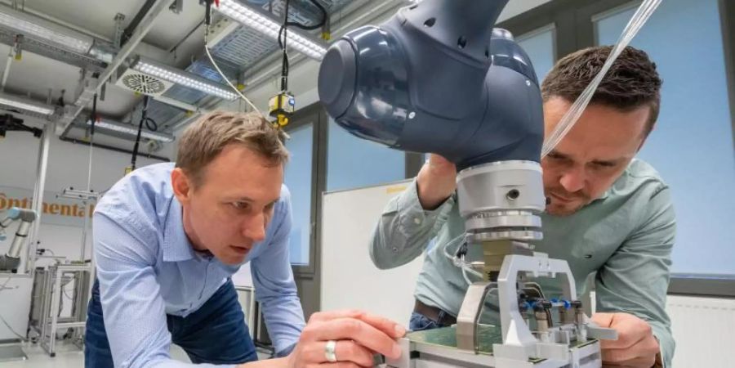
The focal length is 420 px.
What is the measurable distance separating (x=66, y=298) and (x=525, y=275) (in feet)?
22.6

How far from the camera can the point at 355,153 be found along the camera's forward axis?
428 cm

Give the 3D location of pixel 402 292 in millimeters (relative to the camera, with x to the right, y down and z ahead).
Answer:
(249, 776, 3014)

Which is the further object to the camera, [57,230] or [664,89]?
[57,230]

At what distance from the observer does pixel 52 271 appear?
14.8 feet

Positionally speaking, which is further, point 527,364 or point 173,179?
point 173,179

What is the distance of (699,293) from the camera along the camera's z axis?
2.02 m

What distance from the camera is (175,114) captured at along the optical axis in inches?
214

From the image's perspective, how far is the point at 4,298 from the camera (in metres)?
4.48

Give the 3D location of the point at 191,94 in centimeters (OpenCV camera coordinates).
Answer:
(-186, -94, 443)

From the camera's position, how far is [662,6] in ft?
7.48

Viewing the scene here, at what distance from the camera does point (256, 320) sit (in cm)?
452

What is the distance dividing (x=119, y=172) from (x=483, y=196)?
23.7 ft

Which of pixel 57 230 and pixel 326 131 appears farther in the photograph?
pixel 57 230

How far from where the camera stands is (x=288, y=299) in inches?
52.9

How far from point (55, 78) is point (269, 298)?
5141 millimetres

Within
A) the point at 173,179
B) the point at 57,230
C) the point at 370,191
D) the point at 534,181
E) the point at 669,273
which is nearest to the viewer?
the point at 534,181

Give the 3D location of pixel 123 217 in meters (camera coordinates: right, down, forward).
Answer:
(-0.59, 0.08, 1.02)

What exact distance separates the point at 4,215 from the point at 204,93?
3007mm

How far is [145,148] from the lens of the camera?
6742 millimetres

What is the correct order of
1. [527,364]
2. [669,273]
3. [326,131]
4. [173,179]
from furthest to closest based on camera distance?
[326,131] > [173,179] > [669,273] > [527,364]

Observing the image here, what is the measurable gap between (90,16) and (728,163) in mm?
4796

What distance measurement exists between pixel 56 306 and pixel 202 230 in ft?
13.6
